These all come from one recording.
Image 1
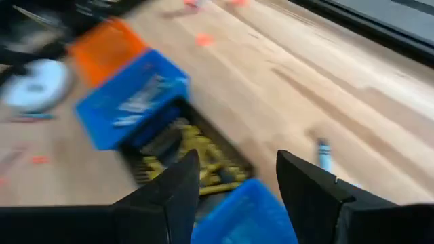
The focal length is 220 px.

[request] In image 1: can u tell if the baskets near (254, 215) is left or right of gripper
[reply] Right.
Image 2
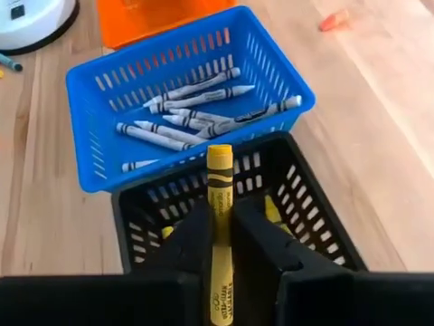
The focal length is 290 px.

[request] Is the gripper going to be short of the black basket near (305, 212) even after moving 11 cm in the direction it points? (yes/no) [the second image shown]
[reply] No.
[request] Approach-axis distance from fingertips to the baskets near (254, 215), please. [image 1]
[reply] Around 9.5 cm.
